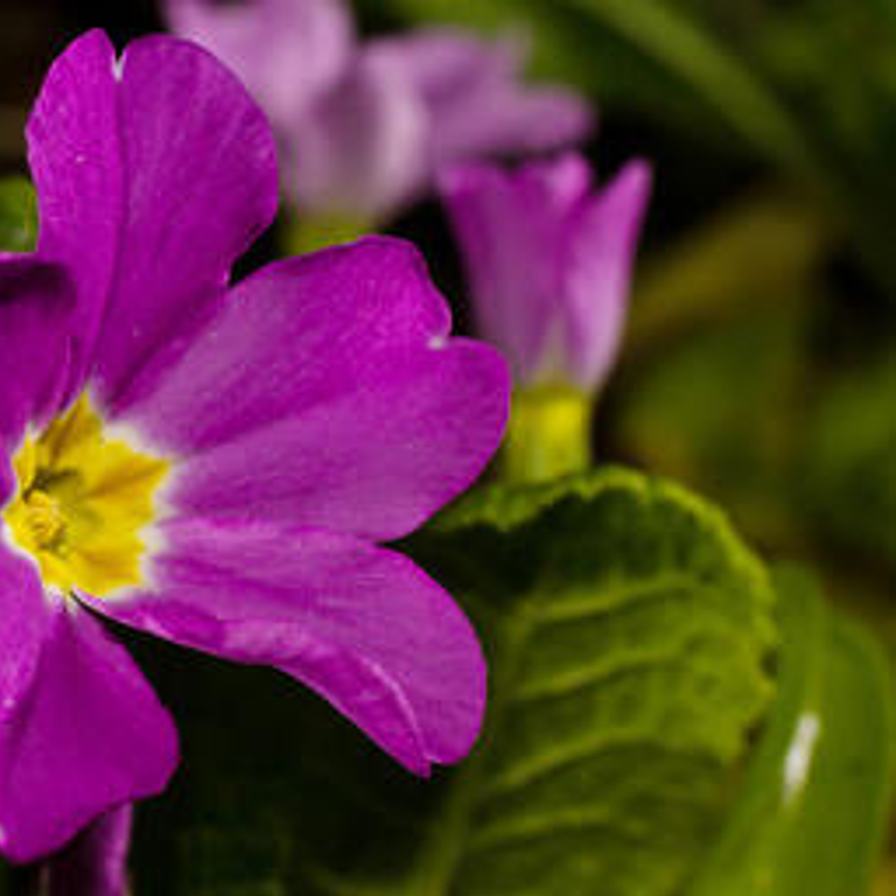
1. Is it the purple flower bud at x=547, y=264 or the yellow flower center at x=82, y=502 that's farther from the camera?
The purple flower bud.
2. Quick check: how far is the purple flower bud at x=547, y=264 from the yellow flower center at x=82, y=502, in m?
~0.039 m.
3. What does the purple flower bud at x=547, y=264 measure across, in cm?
~1.1 cm.
